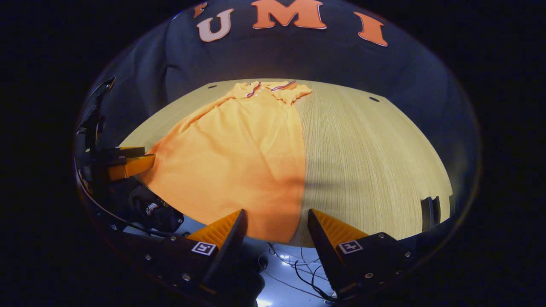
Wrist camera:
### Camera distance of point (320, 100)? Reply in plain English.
Seen from the camera, point (320, 100) lies at a depth of 384 mm.

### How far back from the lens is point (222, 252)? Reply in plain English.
In this image, the depth of point (222, 252) is roughly 66 mm.

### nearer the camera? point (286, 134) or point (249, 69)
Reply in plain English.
Checking point (286, 134) against point (249, 69), the one with less depth is point (286, 134).

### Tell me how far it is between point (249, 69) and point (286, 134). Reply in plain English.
Point (249, 69) and point (286, 134) sit about 642 mm from each other.

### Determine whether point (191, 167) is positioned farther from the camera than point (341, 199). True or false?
true

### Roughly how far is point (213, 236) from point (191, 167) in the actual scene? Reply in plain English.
The 3D distance between point (213, 236) and point (191, 167) comes to 146 mm.

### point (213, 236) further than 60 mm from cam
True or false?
true

